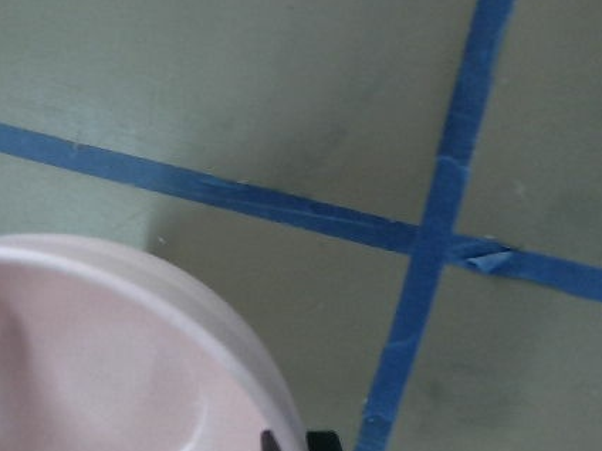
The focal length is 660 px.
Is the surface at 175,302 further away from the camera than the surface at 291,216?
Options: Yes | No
No
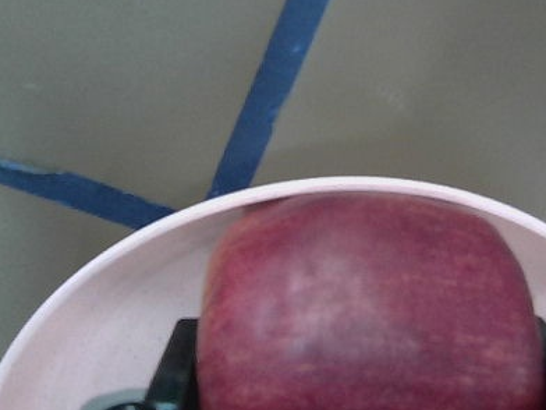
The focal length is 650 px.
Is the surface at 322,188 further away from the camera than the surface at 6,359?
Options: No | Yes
No
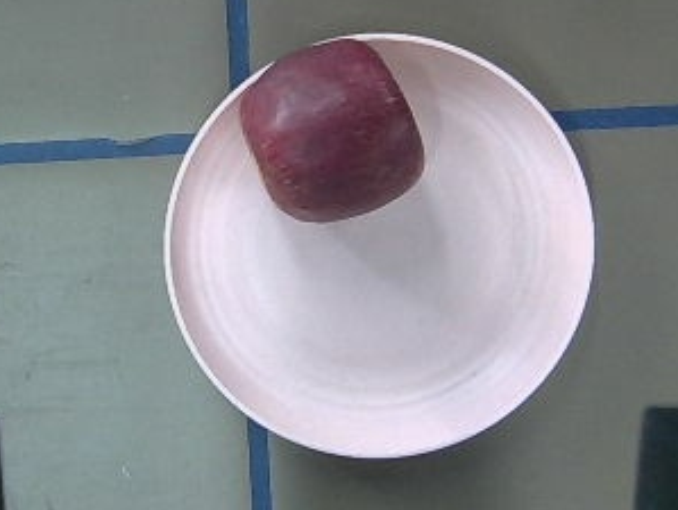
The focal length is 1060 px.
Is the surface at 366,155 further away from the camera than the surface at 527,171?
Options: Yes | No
No
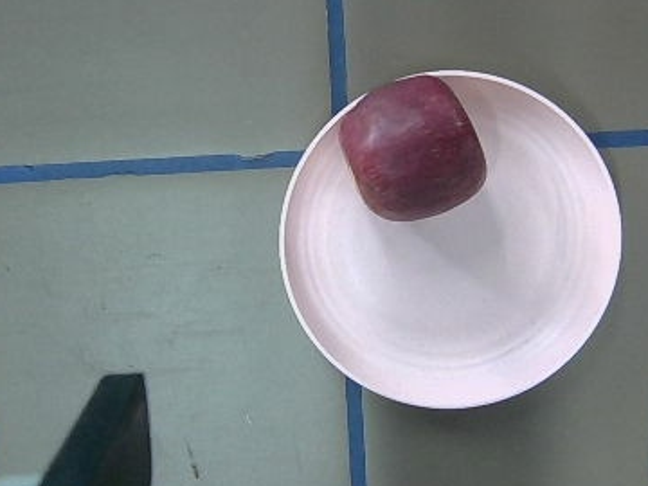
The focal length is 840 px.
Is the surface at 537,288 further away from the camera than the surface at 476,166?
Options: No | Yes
Yes
